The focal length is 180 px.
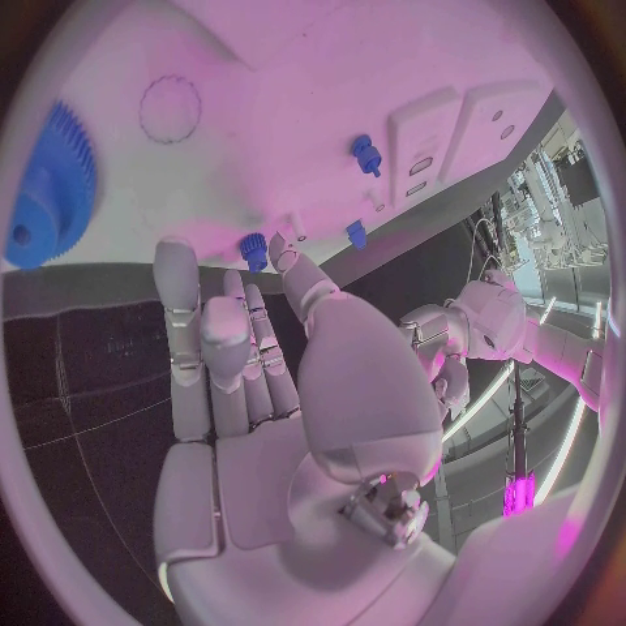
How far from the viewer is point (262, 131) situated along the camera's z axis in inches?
2.47

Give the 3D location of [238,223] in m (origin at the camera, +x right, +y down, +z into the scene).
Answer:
(-0.049, -0.050, 0.114)

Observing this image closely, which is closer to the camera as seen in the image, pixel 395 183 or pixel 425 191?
pixel 395 183

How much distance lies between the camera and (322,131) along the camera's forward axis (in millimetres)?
75

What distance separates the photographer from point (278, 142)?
0.07 m

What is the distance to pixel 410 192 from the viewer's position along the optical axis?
0.15 m

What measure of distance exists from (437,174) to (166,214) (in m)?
0.24

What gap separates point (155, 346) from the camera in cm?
48.9

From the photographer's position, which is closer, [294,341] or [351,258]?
[351,258]

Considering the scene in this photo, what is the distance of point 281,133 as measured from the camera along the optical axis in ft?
0.22

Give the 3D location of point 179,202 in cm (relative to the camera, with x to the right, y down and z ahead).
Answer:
(-6.8, -4.7, 7.2)

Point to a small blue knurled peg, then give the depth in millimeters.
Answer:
(254, 247), 133 millimeters

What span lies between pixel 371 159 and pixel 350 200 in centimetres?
6.2

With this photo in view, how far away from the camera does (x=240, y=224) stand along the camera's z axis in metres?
0.12

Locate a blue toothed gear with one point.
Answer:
[52,184]

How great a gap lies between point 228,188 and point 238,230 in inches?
1.51

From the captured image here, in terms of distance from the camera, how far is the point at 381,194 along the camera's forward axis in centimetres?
15.9

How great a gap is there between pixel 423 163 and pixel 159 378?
775 millimetres

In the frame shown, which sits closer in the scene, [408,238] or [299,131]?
[299,131]
